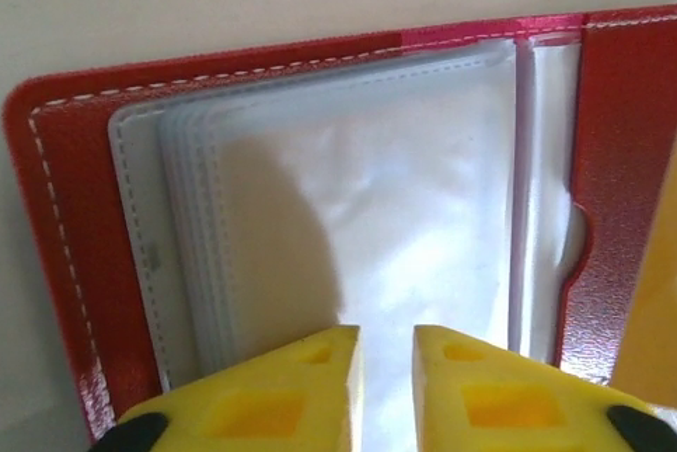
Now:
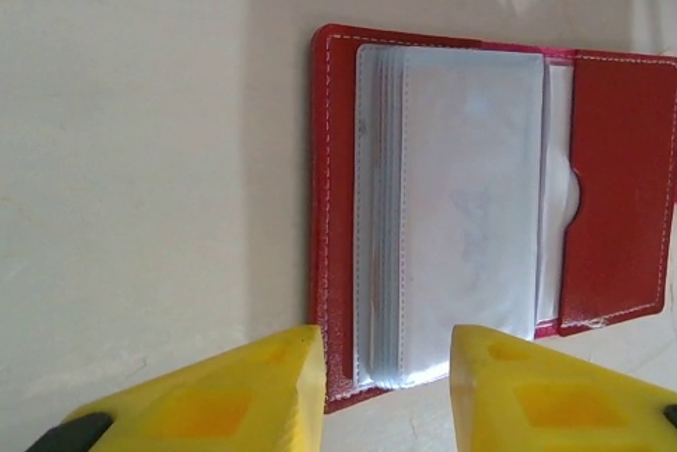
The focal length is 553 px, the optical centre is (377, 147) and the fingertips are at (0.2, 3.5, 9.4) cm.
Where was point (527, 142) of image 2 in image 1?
[488, 198]
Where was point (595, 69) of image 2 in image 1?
[616, 41]
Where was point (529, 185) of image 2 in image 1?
[494, 263]
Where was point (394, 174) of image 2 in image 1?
[222, 331]
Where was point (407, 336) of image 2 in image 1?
out of view
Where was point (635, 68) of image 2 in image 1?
out of view
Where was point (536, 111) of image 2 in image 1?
[503, 143]
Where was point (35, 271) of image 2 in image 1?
out of view
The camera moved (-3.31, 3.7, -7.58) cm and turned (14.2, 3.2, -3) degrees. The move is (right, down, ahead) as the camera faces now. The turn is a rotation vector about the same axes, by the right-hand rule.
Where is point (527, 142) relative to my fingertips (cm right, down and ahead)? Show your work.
In image 1: (488, 198)
Lens distortion: small
Corrected for the turn = (488, 198) rotated by (-14.2, -3.2, 3) degrees = (455, 347)
Disparity in y = 347 − 142 = 205 px
Pixels from centre = 347 − 147 = 200 px
Depth = (focal length × move down − pixels from centre × move ahead) ÷ disparity = (553 × 3.7 − 200 × (-7.58)) ÷ 205 = (2046.1 − (-1516)) ÷ 205 = 3562.1 ÷ 205 = 17.4 cm
Right of the camera = (x − centre x) × depth ÷ focal length = (527 − 377) × 17.4 ÷ 553 = 4.7 cm
Down from the camera = (y − centre y) × depth ÷ focal length = (142 − 147) × 17.4 ÷ 553 = -0.2 cm
Offset = (right, down, depth) − fingertips = (4.7, -0.2, 17.4) − (0.2, 3.5, 9.4) = (4.5, -3.7, 8.0) cm
Between the fingers? no
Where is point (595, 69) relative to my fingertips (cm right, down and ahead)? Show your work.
In image 1: (616, 41)
Lens distortion: small
Corrected for the turn = (616, 41) rotated by (-14.2, -3.2, 3) degrees = (579, 192)
Disparity in y = 192 − 69 = 123 px
Pixels from centre = 192 − 147 = 45 px
Depth = (focal length × move down − pixels from centre × move ahead) ÷ disparity = (553 × 3.7 − 45 × (-7.58)) ÷ 123 = (2046.1 − (-341.1)) ÷ 123 = 2387.2 ÷ 123 = 19.4 cm
Right of the camera = (x − centre x) × depth ÷ focal length = (595 − 377) × 19.4 ÷ 553 = 7.6 cm
Down from the camera = (y − centre y) × depth ÷ focal length = (69 − 147) × 19.4 ÷ 553 = -2.7 cm
Offset = (right, down, depth) − fingertips = (7.6, -2.7, 19.4) − (0.2, 3.5, 9.4) = (7.4, -6.2, 10.0) cm
Between the fingers? no
